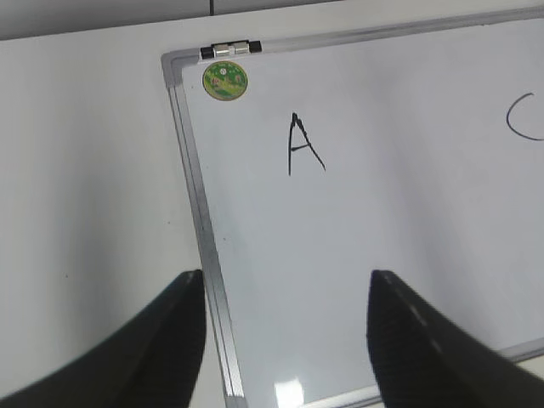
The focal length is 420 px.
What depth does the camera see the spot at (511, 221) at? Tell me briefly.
Close to 51.8 centimeters.
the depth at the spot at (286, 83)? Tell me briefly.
52.6 centimeters.
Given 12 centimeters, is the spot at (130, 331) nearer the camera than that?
yes
